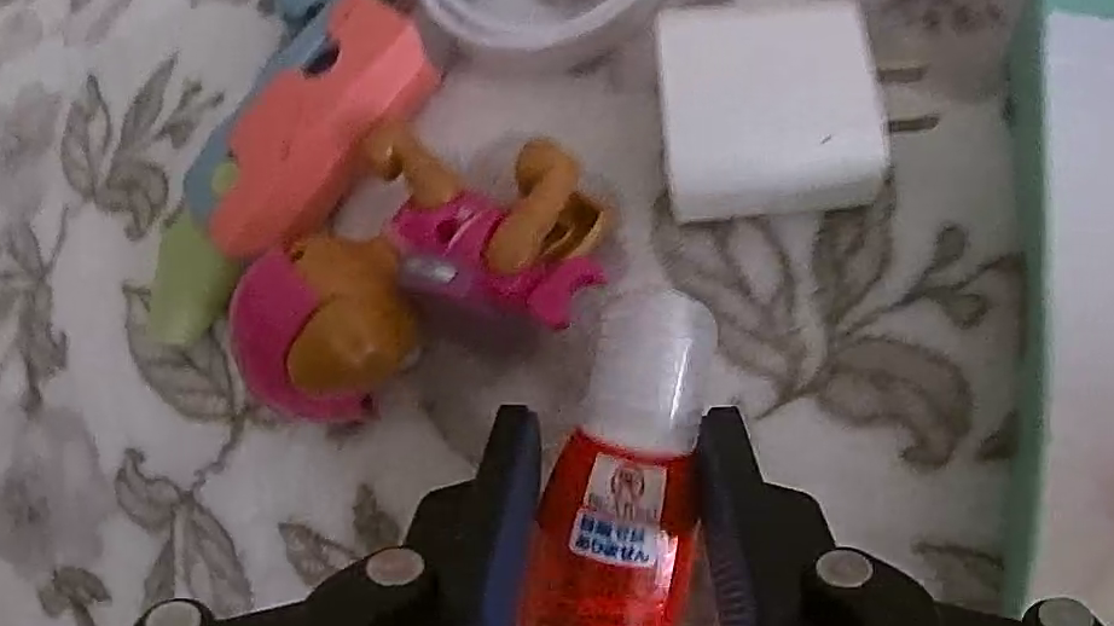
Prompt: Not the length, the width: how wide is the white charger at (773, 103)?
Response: Somewhere near 4.2 cm.

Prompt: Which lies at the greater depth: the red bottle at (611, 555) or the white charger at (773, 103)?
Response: The white charger is more distant.

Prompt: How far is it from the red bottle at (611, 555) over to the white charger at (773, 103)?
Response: It's about 8.5 cm.

